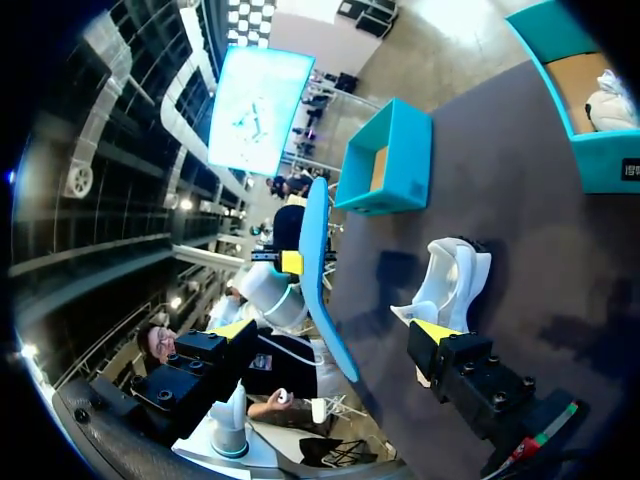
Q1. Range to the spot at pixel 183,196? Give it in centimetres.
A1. Looks like 481.0 centimetres.

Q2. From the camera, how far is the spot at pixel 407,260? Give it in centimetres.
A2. Estimated at 55.1 centimetres.

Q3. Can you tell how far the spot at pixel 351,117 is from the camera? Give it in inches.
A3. The depth is 157.3 inches.

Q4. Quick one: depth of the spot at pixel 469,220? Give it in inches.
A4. The depth is 14.6 inches.

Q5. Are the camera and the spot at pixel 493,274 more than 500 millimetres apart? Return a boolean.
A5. False

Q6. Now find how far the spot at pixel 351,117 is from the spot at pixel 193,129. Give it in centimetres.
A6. Roughly 421.5 centimetres in a straight line.

